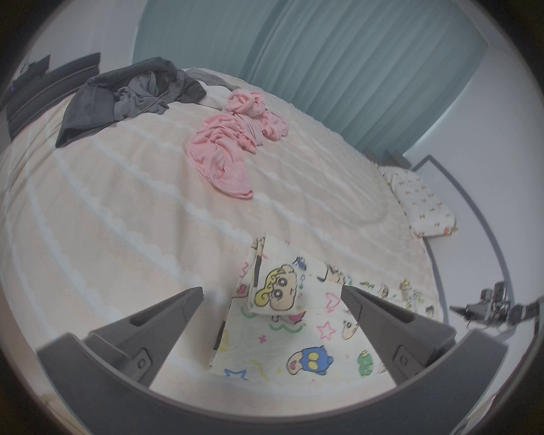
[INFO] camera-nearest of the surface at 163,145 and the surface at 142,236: The surface at 142,236.
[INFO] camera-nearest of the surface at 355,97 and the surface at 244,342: The surface at 244,342.
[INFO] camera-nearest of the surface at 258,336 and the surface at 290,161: The surface at 258,336.
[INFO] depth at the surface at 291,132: 0.484 m.
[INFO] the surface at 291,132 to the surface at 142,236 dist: 0.530 m.
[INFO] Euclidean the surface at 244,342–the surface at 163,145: 0.310 m.
